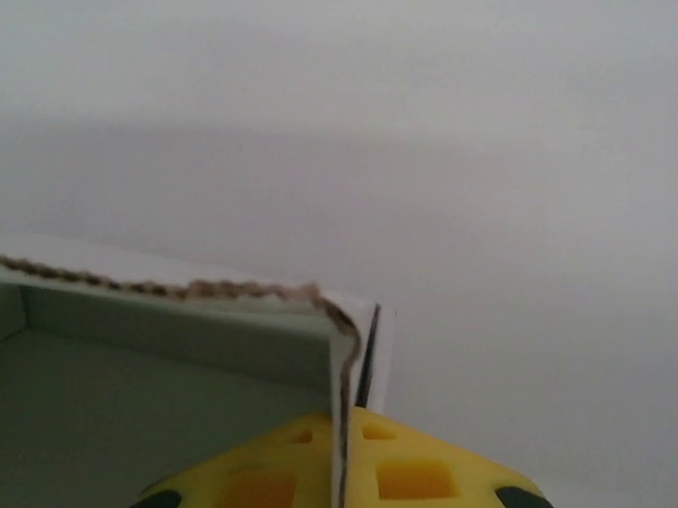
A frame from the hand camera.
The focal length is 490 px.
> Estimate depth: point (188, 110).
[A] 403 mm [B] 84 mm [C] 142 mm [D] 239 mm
[D]
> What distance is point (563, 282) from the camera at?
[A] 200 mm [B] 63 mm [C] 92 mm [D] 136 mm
[A]
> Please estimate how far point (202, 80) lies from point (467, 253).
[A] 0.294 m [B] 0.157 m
[B]
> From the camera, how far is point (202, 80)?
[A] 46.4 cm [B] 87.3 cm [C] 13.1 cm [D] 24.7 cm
[D]
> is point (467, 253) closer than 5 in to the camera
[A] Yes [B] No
[B]
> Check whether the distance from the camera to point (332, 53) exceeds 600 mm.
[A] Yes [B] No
[B]
